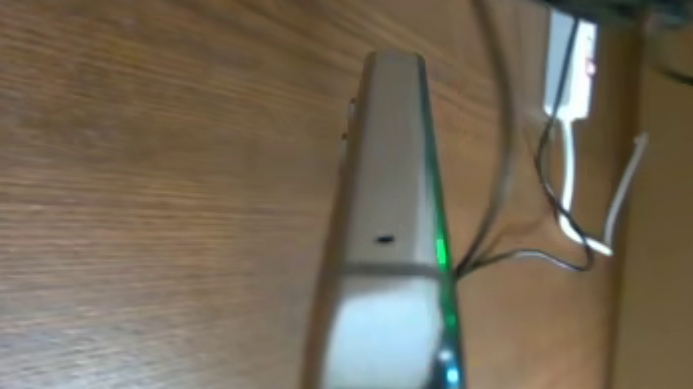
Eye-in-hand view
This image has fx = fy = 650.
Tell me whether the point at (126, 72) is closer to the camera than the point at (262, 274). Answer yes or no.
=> Yes
